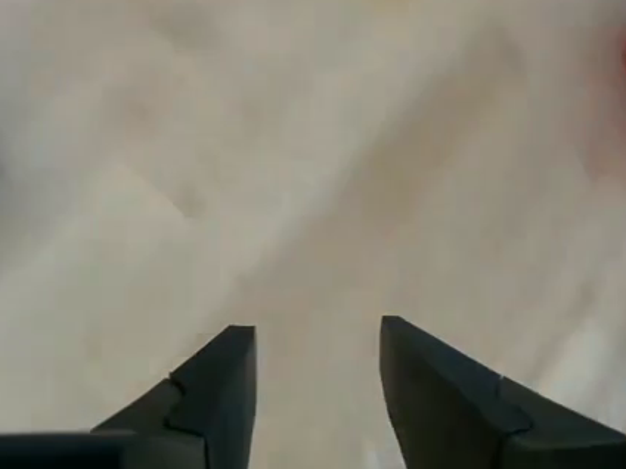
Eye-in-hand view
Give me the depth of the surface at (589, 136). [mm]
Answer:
approx. 373 mm
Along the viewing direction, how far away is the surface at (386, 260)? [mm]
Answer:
approx. 300 mm
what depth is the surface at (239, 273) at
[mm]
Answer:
approx. 266 mm
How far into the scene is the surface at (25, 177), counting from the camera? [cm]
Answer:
approx. 23 cm
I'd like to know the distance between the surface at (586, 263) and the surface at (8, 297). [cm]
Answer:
approx. 37 cm
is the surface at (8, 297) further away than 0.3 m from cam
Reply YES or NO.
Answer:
NO
